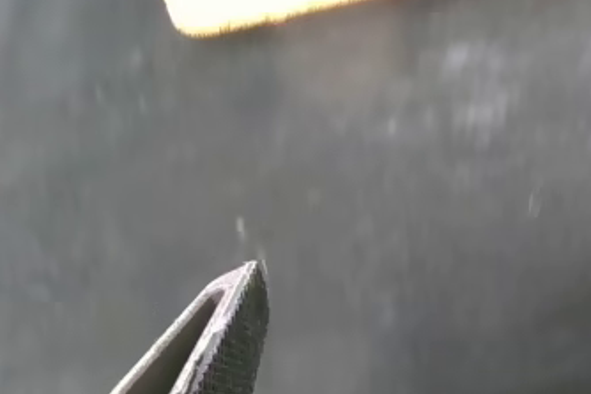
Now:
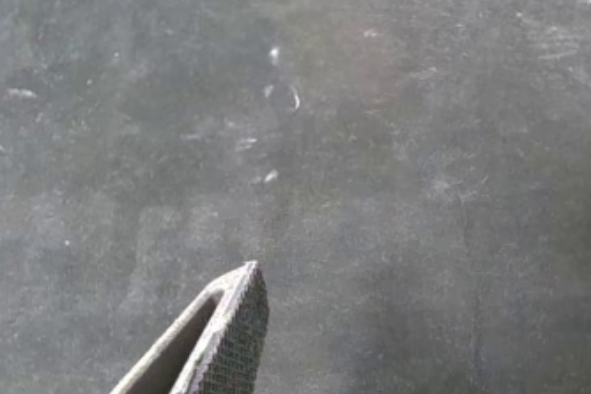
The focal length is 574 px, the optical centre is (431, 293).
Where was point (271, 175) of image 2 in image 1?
hidden
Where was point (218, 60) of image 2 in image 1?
[195, 241]
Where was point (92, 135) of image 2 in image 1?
[101, 320]
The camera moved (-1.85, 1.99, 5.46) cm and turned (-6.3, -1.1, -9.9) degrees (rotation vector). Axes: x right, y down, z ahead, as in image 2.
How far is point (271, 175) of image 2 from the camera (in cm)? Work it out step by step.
Same point in image 1: hidden, so can't triangulate
Depth by eye ≈ 22.9 cm
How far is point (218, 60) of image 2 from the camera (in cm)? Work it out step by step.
Same point in image 1: (195, 241)
Lens distortion: small
Corrected for the turn = (195, 241) rotated by (6.3, 1.1, 9.9) degrees = (221, 138)
Parallax in y = 138 - 60 = 78 px
Pixels from centre = 138 - 293 = -155 px
Depth = (focal length · move down - pixels from centre · move ahead) / parallax = (574 · 1.99 - (-155) · 5.46) / 78 = (1142.26 - (-846.3)) / 78 = 1988.56 / 78 = 25.5 cm
